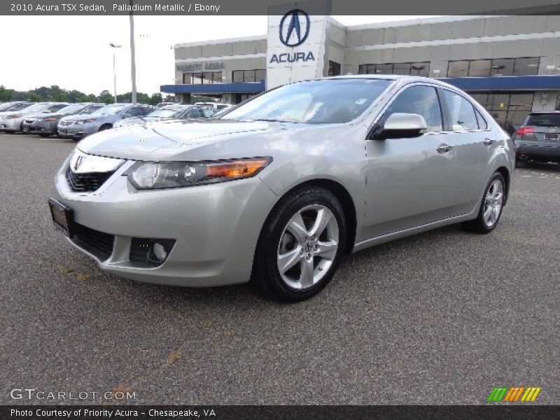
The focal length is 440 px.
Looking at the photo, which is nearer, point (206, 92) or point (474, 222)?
point (474, 222)

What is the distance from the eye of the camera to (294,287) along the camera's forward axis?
276 cm

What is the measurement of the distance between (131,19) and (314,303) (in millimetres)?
25660

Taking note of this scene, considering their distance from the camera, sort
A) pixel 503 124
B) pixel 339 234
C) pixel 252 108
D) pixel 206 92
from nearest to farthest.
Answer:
pixel 339 234 < pixel 252 108 < pixel 503 124 < pixel 206 92

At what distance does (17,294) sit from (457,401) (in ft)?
8.50

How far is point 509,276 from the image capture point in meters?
3.43

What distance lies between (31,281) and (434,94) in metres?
3.48

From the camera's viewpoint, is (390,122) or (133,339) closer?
(133,339)

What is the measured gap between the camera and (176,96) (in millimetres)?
51594

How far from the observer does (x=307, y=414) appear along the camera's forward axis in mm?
1848

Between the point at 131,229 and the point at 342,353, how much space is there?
1279mm

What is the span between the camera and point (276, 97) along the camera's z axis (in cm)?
398

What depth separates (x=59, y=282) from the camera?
2.97 metres

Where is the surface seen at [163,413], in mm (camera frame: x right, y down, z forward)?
(-484, 845, 1840)

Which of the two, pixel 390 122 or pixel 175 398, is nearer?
pixel 175 398

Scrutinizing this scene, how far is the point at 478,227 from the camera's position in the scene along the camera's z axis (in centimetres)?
455

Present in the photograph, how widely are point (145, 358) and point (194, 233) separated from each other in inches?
26.0

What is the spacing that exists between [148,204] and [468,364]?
1.82 metres

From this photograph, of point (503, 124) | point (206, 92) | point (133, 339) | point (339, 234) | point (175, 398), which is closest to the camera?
point (175, 398)

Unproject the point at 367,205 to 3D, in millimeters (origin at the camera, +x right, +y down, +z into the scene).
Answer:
(608, -32, 3066)

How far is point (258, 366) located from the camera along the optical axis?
2158 mm

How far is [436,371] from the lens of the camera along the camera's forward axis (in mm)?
2162

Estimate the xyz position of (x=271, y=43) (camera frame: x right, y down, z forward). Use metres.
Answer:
(-0.47, -8.97, 23.89)
